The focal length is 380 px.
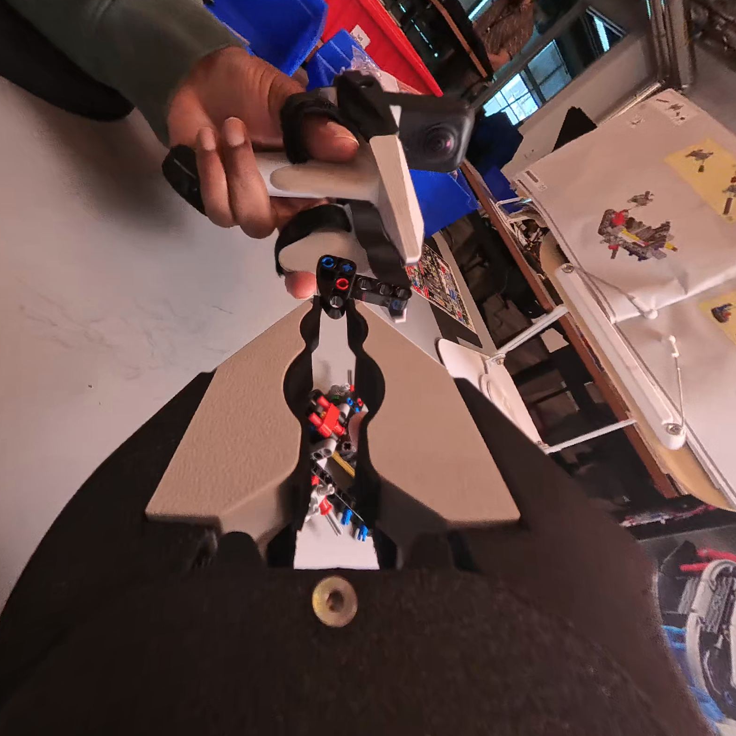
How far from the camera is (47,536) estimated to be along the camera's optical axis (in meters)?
0.058

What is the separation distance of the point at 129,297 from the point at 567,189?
0.494m

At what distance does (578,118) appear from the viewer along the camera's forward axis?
5.643ft

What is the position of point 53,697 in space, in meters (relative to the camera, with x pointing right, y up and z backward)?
(-0.035, -0.036, -0.042)

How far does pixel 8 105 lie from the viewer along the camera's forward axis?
187 mm

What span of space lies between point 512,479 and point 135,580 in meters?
0.064

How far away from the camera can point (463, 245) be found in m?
2.422

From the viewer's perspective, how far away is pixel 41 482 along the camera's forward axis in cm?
13.8

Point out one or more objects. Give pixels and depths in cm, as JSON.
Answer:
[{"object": "open instruction booklet", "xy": [665, 229], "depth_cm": 41.3}, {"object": "lego box", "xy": [723, 646], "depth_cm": 40.2}, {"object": "black beam", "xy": [378, 289], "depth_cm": 15.5}]

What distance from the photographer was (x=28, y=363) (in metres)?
0.149

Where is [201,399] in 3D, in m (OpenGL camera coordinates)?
(-0.039, -0.007, -0.085)

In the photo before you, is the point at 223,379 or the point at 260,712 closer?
the point at 260,712

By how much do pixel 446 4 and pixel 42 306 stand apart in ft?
11.720

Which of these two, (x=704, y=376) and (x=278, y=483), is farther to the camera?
(x=704, y=376)

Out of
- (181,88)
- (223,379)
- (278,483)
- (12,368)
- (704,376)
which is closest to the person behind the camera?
(278,483)

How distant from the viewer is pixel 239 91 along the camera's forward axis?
0.608ft

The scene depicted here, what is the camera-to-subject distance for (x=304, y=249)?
19.1 cm

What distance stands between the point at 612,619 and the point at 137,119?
1.215 ft
